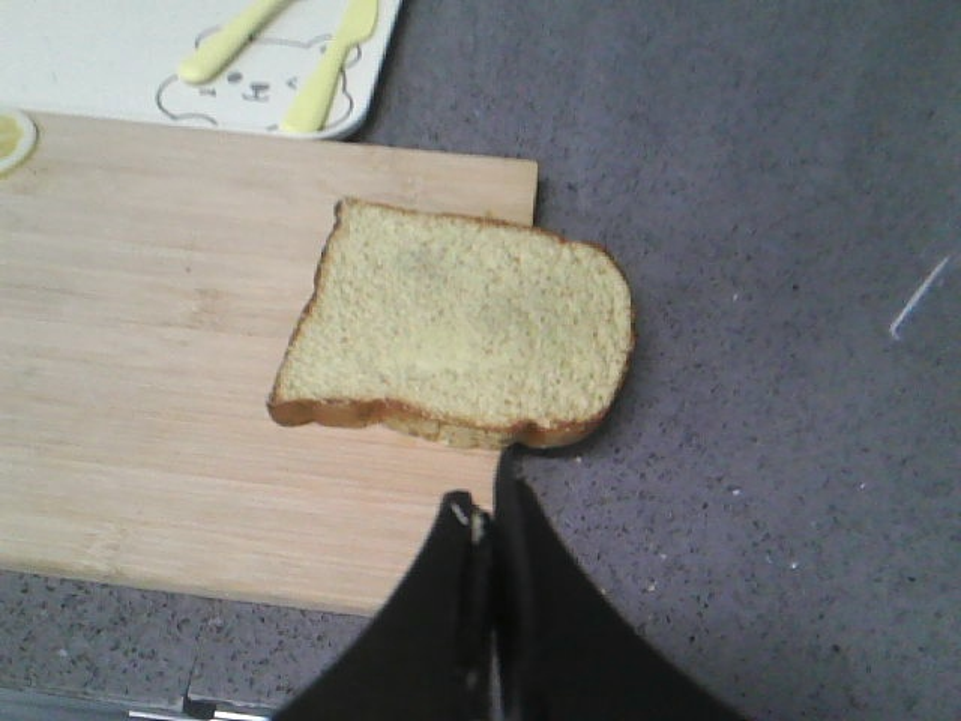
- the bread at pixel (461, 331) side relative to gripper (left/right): Left.
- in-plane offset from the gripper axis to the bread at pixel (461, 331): Left 10 mm, down 35 mm.
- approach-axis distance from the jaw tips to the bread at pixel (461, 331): 199 mm.
